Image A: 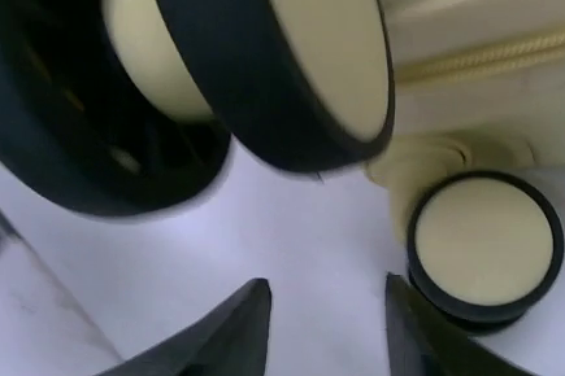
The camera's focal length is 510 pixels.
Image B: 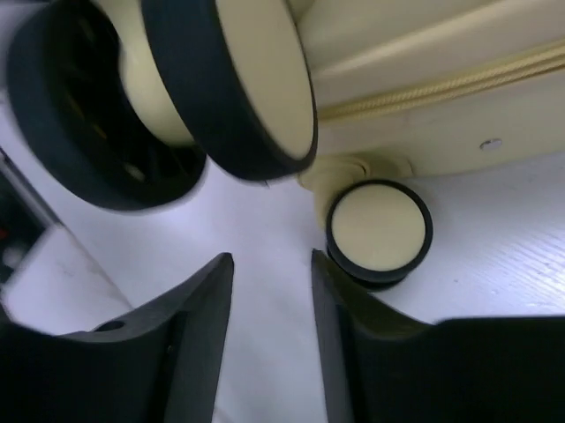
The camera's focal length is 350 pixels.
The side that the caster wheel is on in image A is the left.
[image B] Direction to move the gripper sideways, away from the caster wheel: right.
